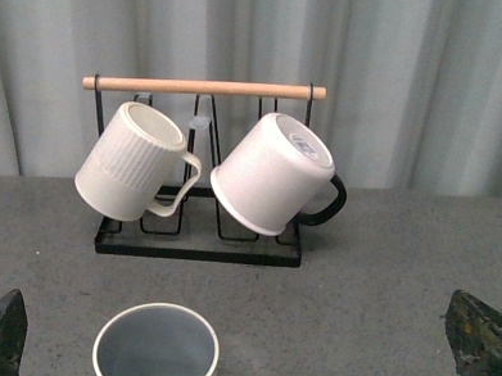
Q: Scanning sideways across the image, starting from which edge, left or right, would the cup turn up later?
A: Right
Q: Does the cup appear somewhere other than right of the photo's centre?
A: Yes
